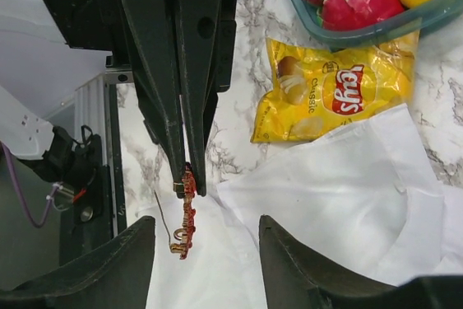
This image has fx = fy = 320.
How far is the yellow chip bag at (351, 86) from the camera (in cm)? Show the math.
Actual size ~ 18.5 cm
Edges: (273, 90), (412, 84)
Size in pixels = sqrt((412 - 273)**2 + (90 - 84)**2) = 139 px
Depth = focal length * actual size / size in pixels = 320 * 18.5 / 139 = 42.6 cm
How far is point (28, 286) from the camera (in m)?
0.074
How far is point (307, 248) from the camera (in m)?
0.102
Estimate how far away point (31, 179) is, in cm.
77.0
